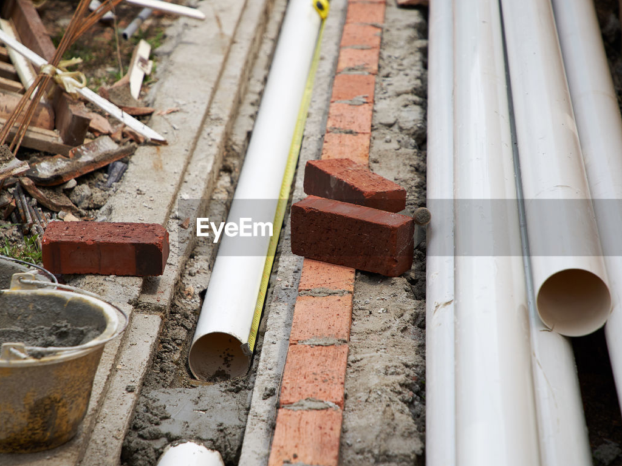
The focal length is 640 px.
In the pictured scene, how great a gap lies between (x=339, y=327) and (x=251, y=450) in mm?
559

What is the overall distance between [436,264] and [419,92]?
1.70 m

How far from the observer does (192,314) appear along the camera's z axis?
9.61 ft

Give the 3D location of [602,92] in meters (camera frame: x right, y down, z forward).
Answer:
(1.38, -0.66, 3.04)

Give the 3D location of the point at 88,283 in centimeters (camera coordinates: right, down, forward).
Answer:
(-95, 22, 269)

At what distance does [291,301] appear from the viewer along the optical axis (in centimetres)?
266

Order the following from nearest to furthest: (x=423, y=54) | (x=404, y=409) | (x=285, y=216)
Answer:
1. (x=404, y=409)
2. (x=285, y=216)
3. (x=423, y=54)

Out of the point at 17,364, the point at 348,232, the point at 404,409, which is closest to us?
the point at 17,364

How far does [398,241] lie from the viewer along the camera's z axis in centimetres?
254

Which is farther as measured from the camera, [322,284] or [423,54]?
[423,54]

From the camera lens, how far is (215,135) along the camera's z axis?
377 centimetres

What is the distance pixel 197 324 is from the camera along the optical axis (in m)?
2.85

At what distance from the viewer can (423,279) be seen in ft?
8.86

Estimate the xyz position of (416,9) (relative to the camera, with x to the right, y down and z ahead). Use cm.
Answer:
(79, -167, 477)

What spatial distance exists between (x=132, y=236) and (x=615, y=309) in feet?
6.05

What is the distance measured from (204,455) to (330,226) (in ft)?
3.31

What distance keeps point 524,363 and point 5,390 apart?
5.14 ft

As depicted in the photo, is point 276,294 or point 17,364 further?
point 276,294

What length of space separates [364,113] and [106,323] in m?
2.06

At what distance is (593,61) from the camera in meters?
3.23

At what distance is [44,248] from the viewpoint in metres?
2.62

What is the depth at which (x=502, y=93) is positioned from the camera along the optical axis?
3042 millimetres
